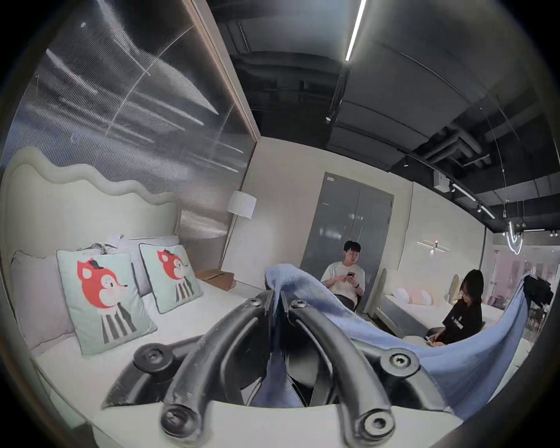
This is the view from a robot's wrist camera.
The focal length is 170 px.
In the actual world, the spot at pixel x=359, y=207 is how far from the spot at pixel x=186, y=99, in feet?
9.5 feet
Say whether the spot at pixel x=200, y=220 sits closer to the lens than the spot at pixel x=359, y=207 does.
Yes
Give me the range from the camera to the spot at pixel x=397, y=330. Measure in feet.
5.2 feet
